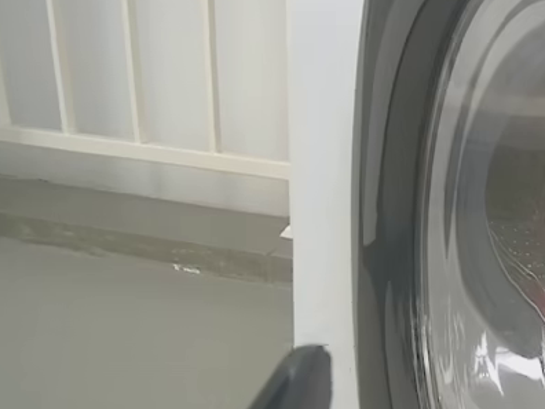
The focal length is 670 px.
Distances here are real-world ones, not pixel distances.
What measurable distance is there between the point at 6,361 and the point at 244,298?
49.6 centimetres

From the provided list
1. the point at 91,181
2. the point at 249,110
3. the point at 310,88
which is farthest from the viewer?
the point at 91,181

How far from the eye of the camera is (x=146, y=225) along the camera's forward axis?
1890 millimetres

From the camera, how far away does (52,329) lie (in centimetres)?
149.6

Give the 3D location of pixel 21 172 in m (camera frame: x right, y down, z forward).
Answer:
(-0.681, -0.075, 2.160)

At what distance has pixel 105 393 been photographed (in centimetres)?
123.2

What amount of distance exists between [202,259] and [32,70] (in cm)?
63.0

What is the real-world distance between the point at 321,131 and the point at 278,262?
114.7 cm

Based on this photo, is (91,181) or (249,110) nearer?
(249,110)

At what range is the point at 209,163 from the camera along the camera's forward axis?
178.1 cm

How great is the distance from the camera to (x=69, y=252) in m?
1.987

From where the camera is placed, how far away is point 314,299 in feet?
1.959

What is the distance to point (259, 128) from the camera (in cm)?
171.4

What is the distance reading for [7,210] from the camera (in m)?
2.016

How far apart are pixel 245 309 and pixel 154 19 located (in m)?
0.706

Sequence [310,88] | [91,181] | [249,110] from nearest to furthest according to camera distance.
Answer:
1. [310,88]
2. [249,110]
3. [91,181]

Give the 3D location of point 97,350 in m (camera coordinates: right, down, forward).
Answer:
(-0.329, 0.286, 1.397)

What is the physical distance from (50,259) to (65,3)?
24.70 inches

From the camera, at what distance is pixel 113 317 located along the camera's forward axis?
5.103ft

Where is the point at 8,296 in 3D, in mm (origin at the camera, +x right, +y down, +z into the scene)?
(-571, 215, 1680)

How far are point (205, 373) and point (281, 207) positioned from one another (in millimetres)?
711

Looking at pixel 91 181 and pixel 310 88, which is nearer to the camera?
pixel 310 88
